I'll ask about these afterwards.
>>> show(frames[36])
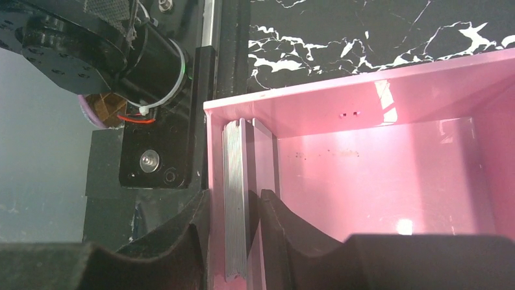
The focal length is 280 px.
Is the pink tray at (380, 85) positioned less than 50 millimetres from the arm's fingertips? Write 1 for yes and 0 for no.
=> 0
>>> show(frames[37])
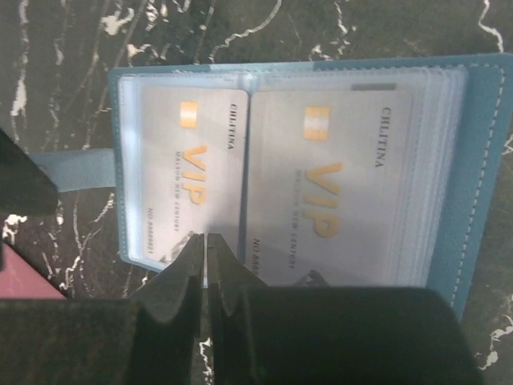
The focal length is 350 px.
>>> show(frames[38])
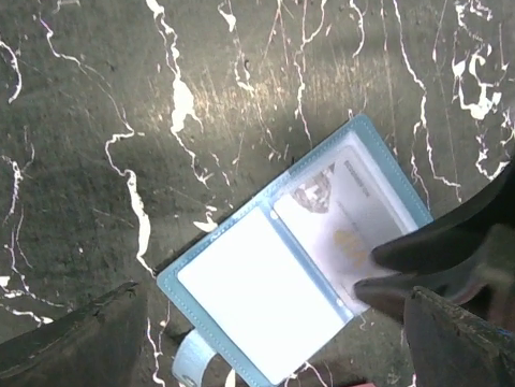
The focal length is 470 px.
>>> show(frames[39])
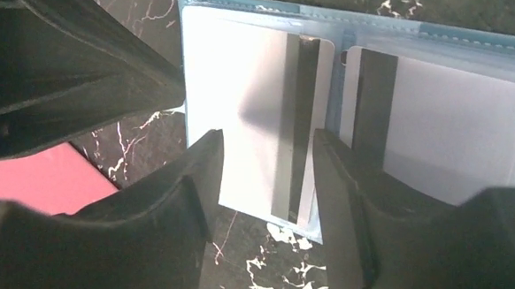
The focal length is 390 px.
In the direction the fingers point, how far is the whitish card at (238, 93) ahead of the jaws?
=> Roughly 23 millimetres ahead of the tips.
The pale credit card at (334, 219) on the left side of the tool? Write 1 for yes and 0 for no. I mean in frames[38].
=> 0
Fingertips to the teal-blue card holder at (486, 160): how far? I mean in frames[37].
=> About 105 millimetres.
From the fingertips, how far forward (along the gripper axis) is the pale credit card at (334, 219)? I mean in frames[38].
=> 112 millimetres from the fingertips.
